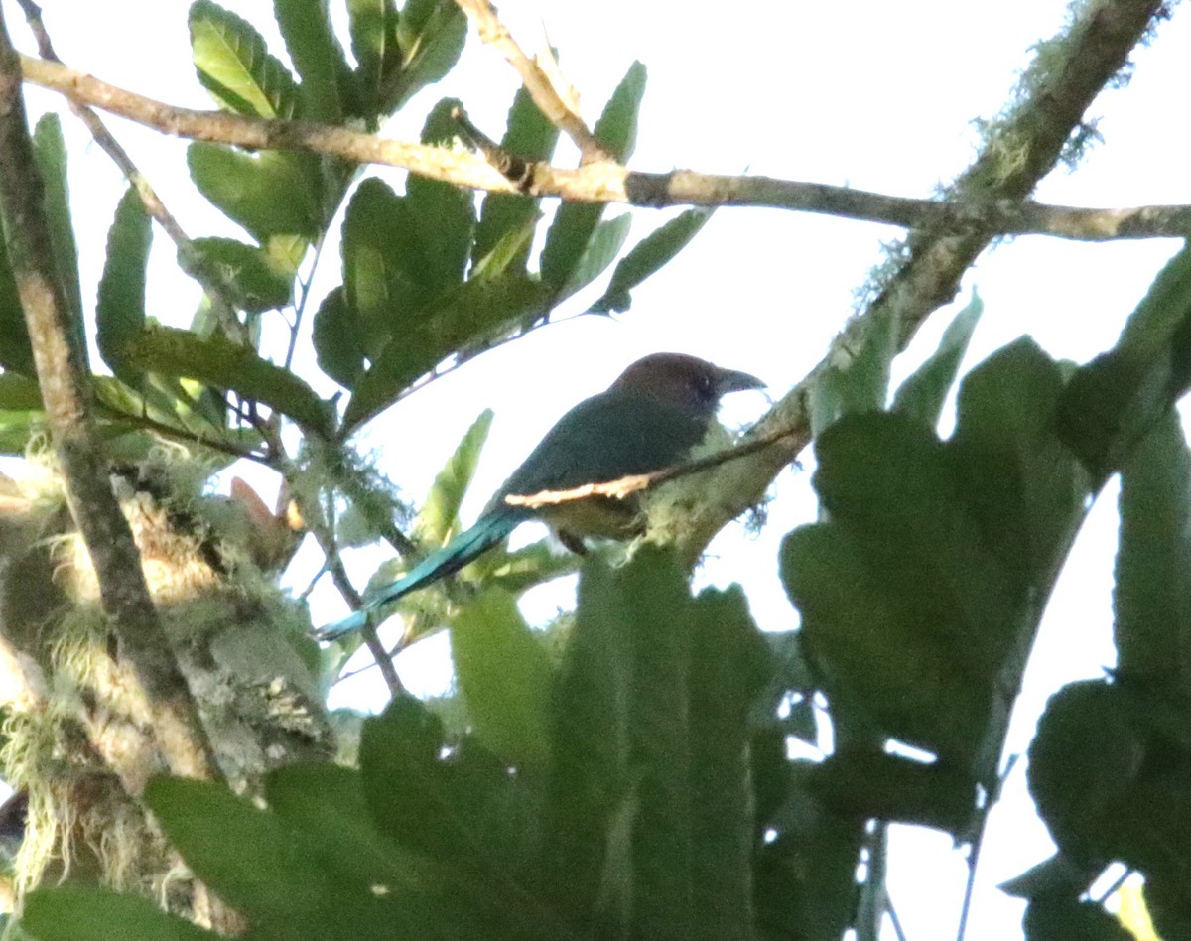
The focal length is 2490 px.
Planning a pinch grasp: is the green leaf @ column 900, row 586 narrower than the 5 centimetres finger gap? (yes/no)
Answer: no
What's the end-to-end length of the green leaf @ column 900, row 586? Roughly is fine. Don't use digits.
Answer: seventeen centimetres
the thin twig @ column 650, row 477, width
Roughly is fine. Don't use digits.
Answer: one centimetre
